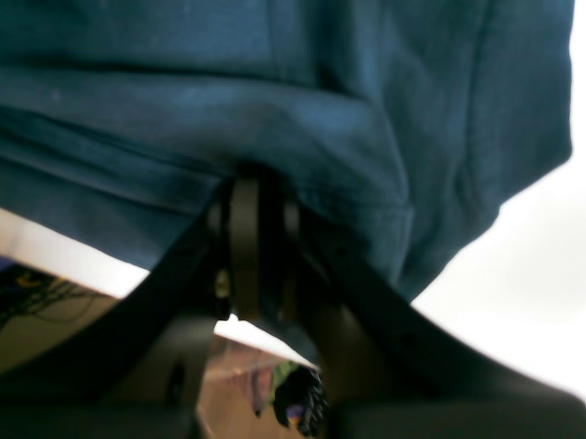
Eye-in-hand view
the surface at x=4, y=228 ↔ the surface at x=256, y=374 distance: 666 millimeters
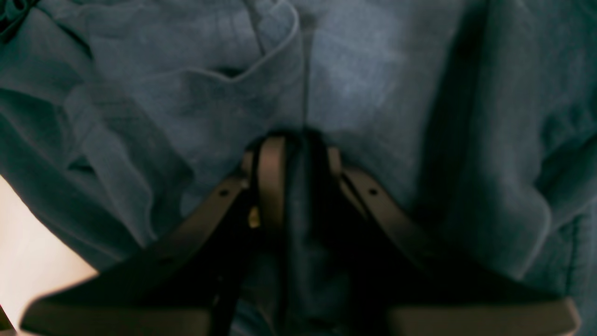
the surface at x=345, y=189 ↔ the surface at x=58, y=47 distance: 152 millimeters
